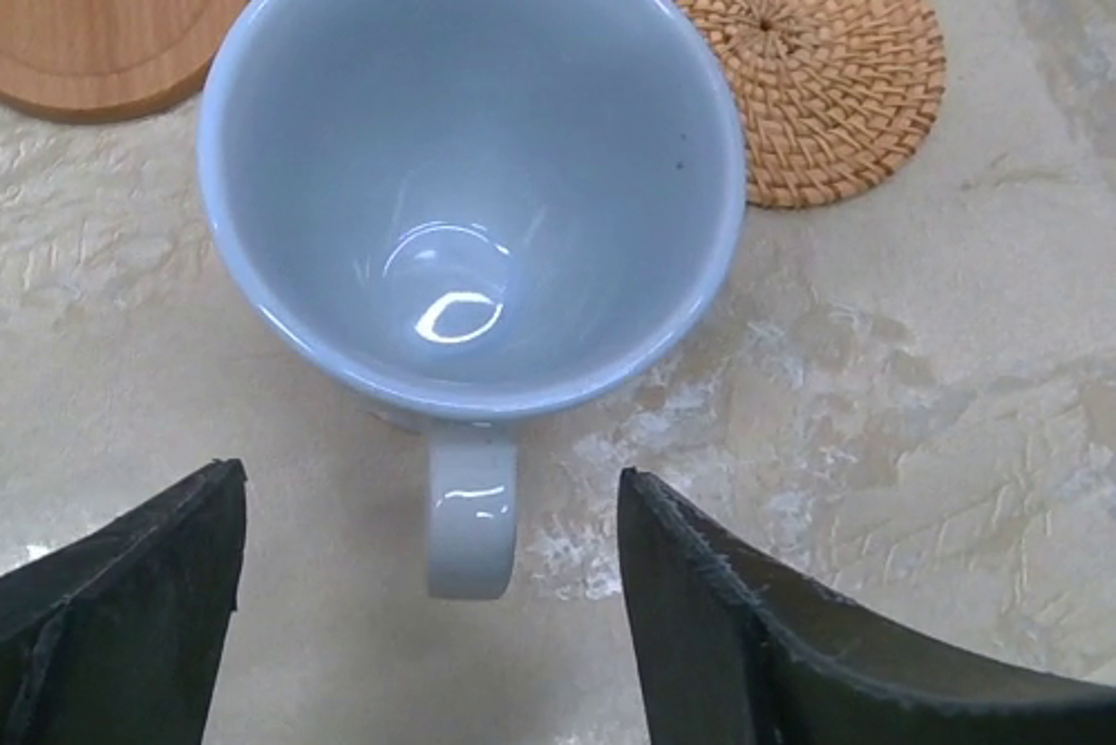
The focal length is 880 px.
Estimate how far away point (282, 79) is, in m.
0.14
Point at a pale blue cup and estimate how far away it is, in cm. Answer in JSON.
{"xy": [475, 155], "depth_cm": 18.4}
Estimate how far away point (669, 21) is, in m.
0.14
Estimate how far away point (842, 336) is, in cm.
23.6
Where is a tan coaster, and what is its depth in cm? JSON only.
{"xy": [808, 5], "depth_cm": 25.6}
